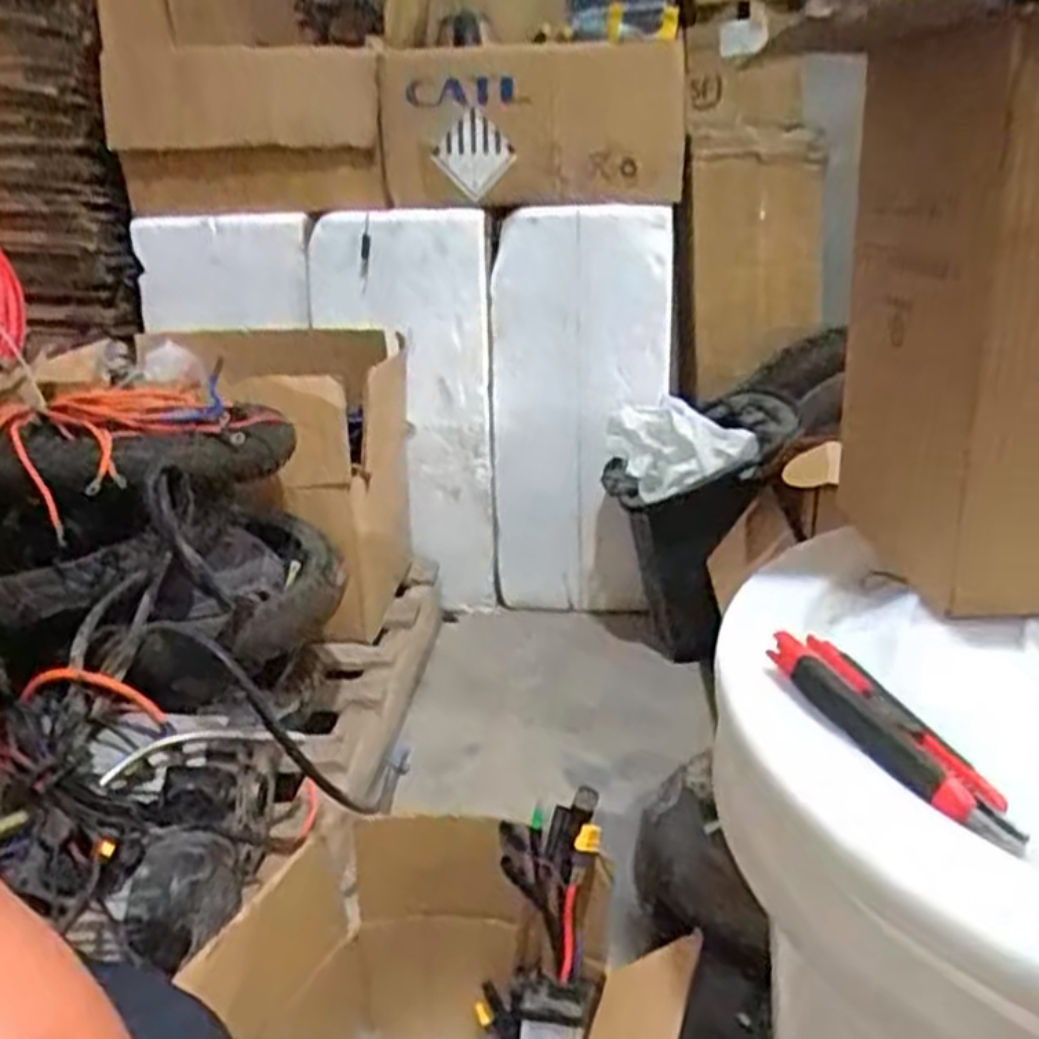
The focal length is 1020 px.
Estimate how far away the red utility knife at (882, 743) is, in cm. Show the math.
Edge pixels: (776, 633), (1024, 855)
True size across the view ≈ 14.1 cm
Size in the image = sqrt((1024 - 776)^2 + (855 - 633)^2) = 333 px
Depth = focal length * true size / size in the image = 1020 * 14.1 / 333 = 43.2 cm
